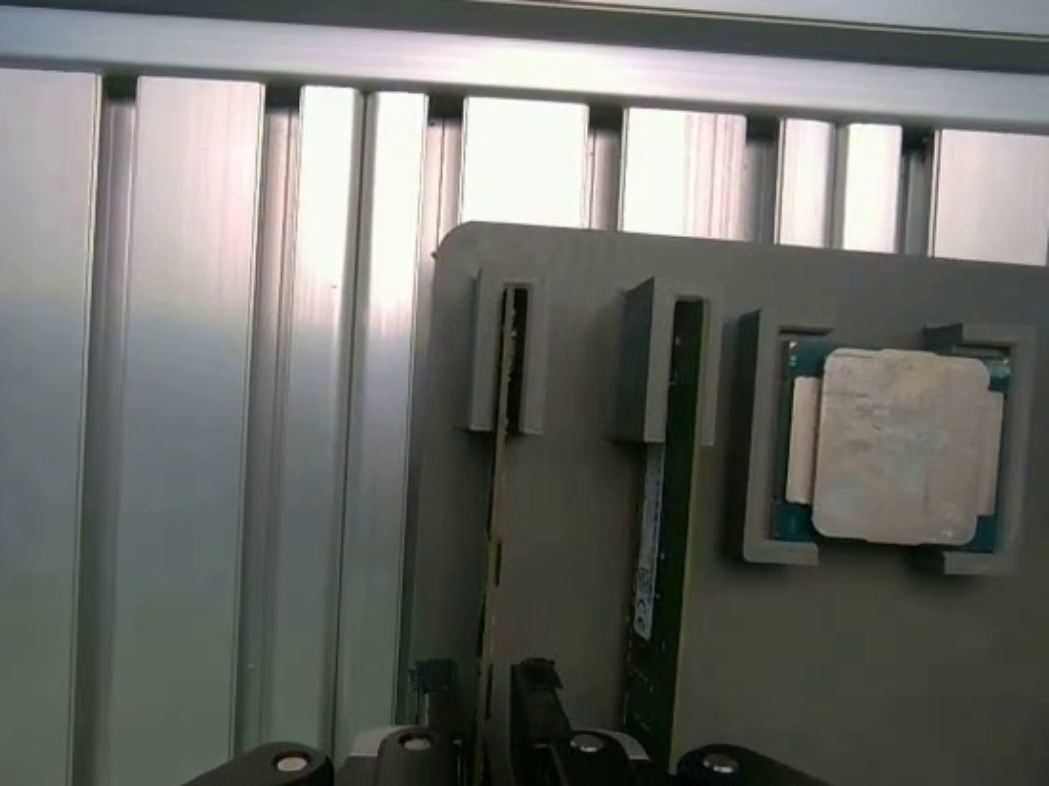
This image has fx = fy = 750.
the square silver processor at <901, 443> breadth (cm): 4.9
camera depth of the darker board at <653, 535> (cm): 16.6
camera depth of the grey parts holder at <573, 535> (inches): 7.0
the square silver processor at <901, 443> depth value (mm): 167
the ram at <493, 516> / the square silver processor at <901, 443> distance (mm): 93
